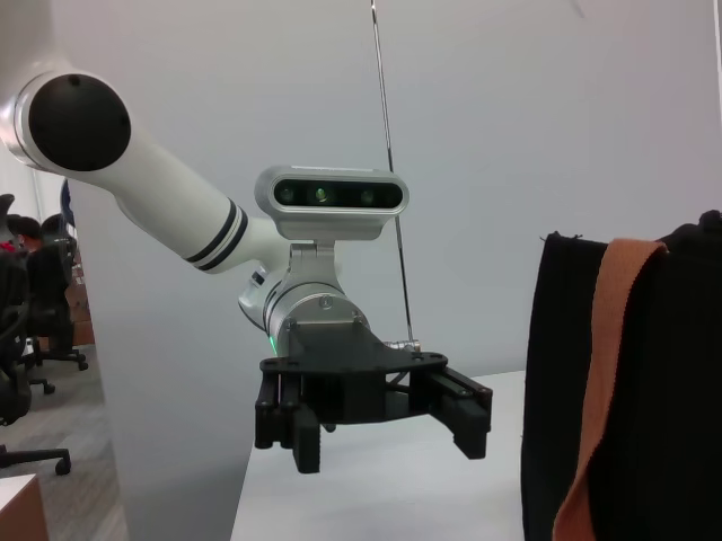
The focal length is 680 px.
Relative to the camera, is the bag @ (667, 396) nearer than point (440, 224)? Reply YES or NO. Answer: YES
Compute the depth of point (290, 43) in camera coordinates. I need it in millimetres. Answer: 790
Can you tell how far point (120, 20) is from the camera? I need it in millimetres. Answer: 779
Is it the case that point (153, 422) is closer to the camera than point (135, 171)? Reply YES or NO. Answer: NO
What's the range from the camera to point (643, 189)? I need it in millimetres. Answer: 829
Need depth of point (477, 255) from the camera. I need it in millimetres. Answer: 829
How distant is the bag @ (667, 396) from point (120, 20)? I need it in millimetres. Answer: 722
